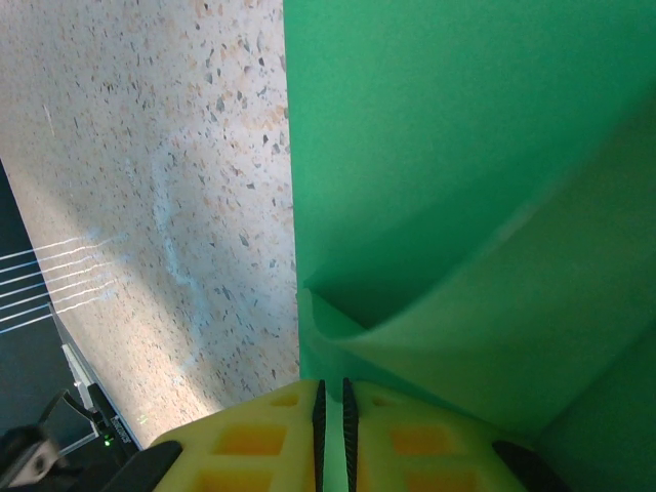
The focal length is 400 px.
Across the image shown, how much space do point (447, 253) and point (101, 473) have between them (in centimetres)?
12.1

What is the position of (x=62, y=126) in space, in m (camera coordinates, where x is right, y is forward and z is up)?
(-0.147, 0.218, 0.068)

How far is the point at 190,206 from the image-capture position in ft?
0.422

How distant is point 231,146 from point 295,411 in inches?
2.53

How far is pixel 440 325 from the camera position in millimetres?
64

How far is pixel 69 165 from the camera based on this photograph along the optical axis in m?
0.236

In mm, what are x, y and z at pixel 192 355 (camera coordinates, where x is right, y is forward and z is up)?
(-60, 175, -46)

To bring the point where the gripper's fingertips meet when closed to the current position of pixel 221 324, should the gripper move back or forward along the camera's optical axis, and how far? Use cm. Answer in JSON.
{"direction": "forward", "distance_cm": 4.7}

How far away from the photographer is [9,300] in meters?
0.583

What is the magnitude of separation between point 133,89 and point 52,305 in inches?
24.10

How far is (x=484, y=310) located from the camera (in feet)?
0.188

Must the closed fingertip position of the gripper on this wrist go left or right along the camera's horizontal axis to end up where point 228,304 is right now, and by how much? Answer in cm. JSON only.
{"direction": "left", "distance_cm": 3.4}

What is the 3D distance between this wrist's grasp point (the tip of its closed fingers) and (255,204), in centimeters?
5.0

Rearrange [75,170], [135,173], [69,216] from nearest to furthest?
[135,173] < [75,170] < [69,216]

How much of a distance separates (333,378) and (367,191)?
47 millimetres

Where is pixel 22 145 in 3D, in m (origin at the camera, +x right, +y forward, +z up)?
(-0.261, 0.337, 0.089)

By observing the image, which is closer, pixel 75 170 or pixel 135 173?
pixel 135 173

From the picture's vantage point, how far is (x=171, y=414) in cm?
24.1

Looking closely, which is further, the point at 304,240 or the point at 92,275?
the point at 92,275

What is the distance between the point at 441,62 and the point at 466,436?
5.6 cm

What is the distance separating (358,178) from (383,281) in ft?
0.063

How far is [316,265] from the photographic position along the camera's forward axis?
0.087 metres

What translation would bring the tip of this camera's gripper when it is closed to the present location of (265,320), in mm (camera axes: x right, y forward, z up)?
(-20, 22, 15)

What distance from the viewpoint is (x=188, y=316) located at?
163 millimetres

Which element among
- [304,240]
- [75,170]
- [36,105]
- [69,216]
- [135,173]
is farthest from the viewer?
[69,216]

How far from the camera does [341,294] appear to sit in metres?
0.084

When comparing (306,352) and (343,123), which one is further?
(306,352)
